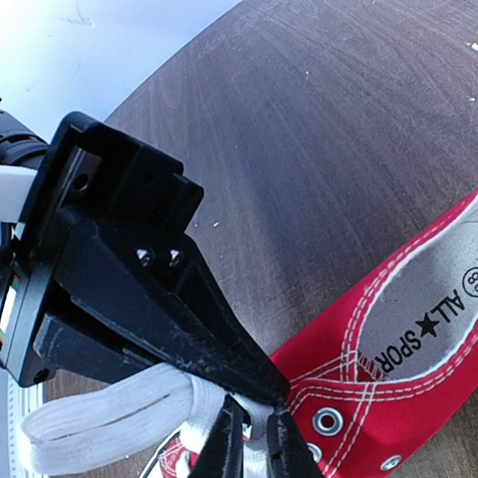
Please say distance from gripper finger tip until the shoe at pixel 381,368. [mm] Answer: About 67 millimeters
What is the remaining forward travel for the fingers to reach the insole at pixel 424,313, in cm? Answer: About 4.2 centimeters
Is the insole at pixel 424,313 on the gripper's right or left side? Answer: Right
